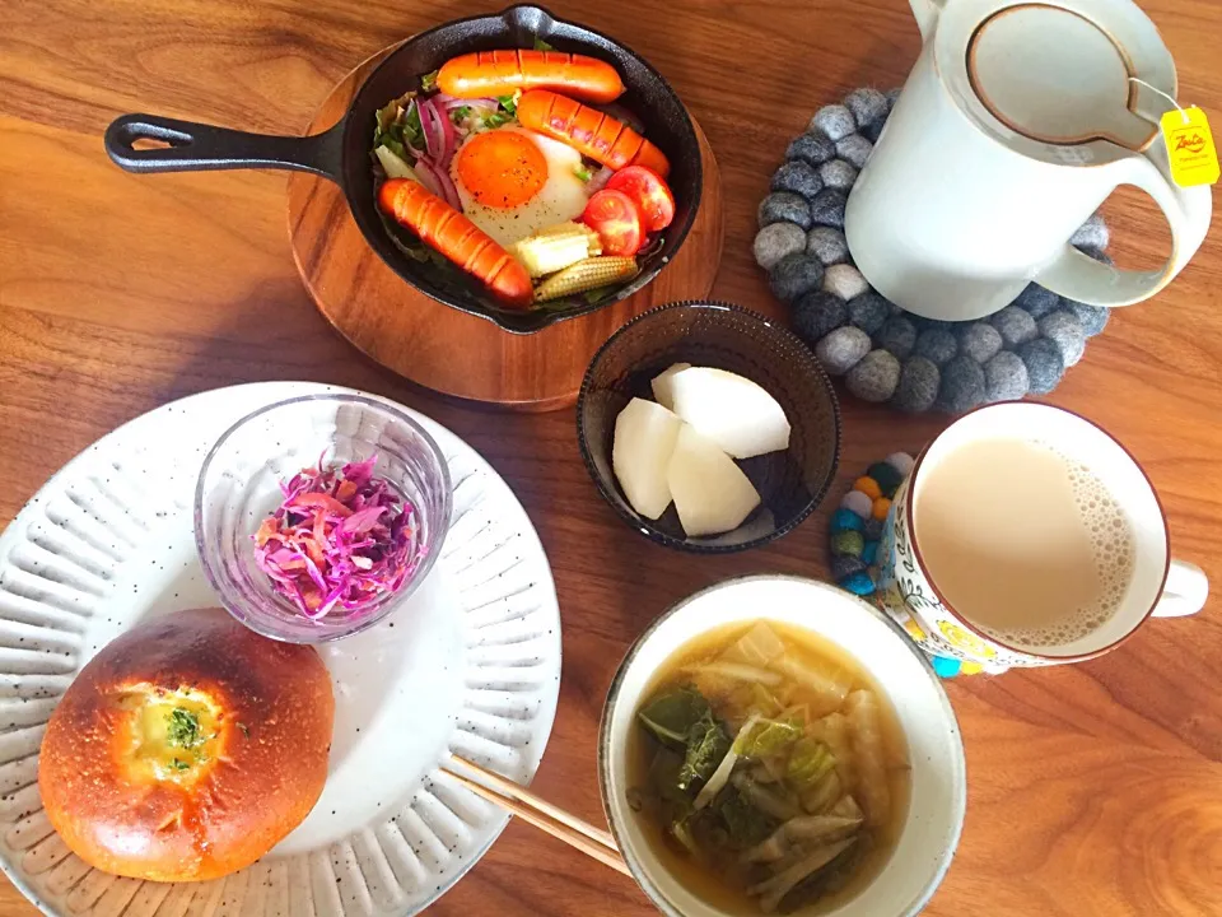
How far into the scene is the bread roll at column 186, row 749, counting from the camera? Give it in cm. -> 49.3
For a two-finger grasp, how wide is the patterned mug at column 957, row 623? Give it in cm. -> 10.1
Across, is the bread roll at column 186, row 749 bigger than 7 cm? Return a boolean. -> true
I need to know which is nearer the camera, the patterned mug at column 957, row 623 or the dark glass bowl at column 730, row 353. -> patterned mug
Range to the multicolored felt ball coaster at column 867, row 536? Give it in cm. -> 56.8
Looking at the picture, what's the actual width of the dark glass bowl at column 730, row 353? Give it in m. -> 0.104
